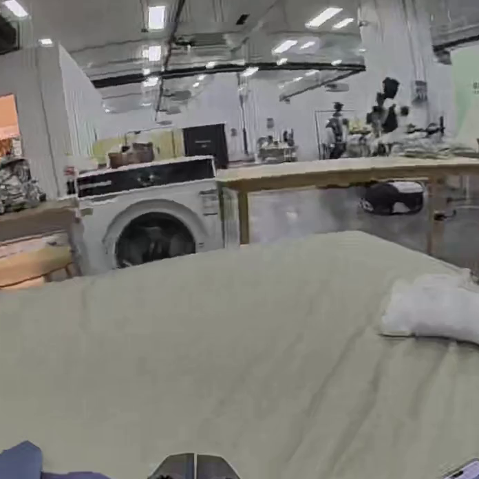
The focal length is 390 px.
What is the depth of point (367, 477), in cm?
33.5
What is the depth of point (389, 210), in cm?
401.6
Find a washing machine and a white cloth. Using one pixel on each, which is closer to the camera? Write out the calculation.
Washing machine: pixel (154, 210), depth ≈ 162.0 cm
White cloth: pixel (434, 306), depth ≈ 56.2 cm
Compare the depths: 56.2 < 162.0
Closer: white cloth
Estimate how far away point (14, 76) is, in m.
5.520
